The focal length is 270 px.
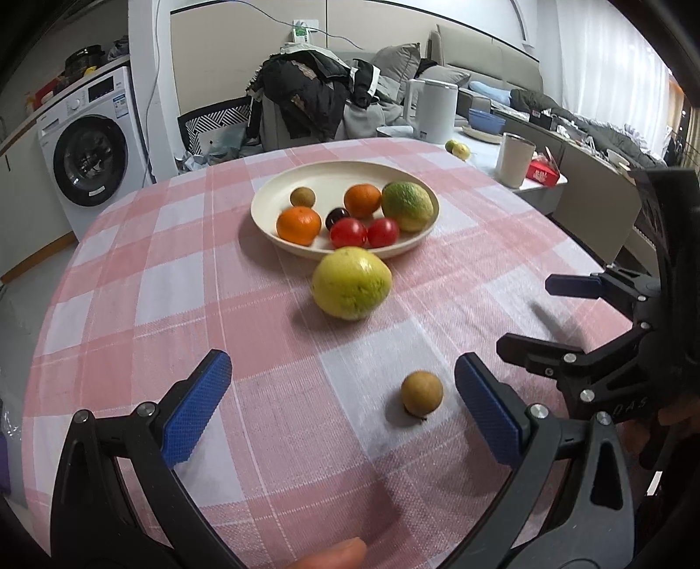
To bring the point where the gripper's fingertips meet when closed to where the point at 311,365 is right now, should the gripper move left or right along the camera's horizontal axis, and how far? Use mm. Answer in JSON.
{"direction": "left", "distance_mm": 23}

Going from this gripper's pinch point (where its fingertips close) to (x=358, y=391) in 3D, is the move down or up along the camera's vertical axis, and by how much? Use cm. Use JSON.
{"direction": "down", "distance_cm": 4.6}

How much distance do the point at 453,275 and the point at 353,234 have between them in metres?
0.11

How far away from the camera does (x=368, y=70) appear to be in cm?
139.0

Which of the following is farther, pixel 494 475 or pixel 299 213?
pixel 299 213

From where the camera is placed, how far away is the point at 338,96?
1205mm

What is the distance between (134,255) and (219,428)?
0.884 ft

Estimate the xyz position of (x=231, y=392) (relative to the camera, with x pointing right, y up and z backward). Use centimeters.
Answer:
(-8.1, -8.5, -17.0)

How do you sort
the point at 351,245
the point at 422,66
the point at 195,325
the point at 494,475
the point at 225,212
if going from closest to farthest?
the point at 494,475 < the point at 195,325 < the point at 351,245 < the point at 225,212 < the point at 422,66

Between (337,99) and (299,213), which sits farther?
(337,99)

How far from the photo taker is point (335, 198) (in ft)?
1.16

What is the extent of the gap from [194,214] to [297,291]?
23.1 centimetres

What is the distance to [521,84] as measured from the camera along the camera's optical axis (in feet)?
7.83

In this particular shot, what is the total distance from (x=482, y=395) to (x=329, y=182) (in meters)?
0.36

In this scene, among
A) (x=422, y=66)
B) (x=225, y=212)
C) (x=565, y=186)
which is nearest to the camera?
(x=225, y=212)

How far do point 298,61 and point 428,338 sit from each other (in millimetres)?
1442

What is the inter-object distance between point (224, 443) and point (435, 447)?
14.1 centimetres

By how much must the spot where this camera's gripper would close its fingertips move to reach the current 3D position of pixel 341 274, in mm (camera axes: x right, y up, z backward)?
(-1, 35, -58)

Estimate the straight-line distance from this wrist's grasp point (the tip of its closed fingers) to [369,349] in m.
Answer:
0.07

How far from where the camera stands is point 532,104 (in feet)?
5.10

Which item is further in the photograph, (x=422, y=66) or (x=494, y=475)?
(x=422, y=66)

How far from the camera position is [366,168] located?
38.9cm

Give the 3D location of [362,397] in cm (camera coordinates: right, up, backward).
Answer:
(1.4, -8.4, -17.2)

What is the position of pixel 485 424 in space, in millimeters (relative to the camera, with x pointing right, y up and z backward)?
(52, -55, -77)

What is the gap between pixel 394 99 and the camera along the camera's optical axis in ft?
4.87

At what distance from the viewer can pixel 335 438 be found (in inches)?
5.92

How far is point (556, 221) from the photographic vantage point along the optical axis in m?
1.05
